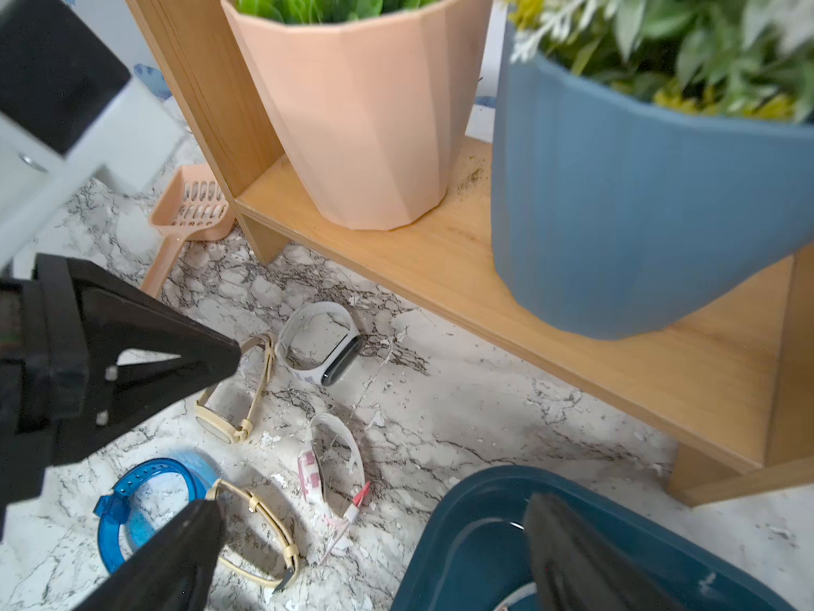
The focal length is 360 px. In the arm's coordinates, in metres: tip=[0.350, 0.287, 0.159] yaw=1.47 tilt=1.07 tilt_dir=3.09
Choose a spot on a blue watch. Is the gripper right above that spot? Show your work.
Blue watch: at (113, 509)
Going straight down, the gripper lands at: (388, 556)
Error right in the picture ≈ -0.181 m
Error up in the picture ≈ 0.024 m
Picture right, in the arm's axes = (cos(yaw), sin(yaw)) = (cos(1.47), sin(1.47)) = (0.101, 0.995)
Picture up, in the arm's axes = (-sin(yaw), cos(yaw)) = (-0.995, 0.101)
Move = error right × picture right + error up × picture up = -0.181 × (0.101, 0.995) + 0.024 × (-0.995, 0.101) = (-0.042, -0.178) m
New position = tip + move = (0.350, 0.287) + (-0.042, -0.178) = (0.308, 0.109) m
Distance to move = √((-0.042)² + (-0.178)²) = 0.183 m
Lined up (within 0.02 m)? 0.183 ≥ 0.02, so no
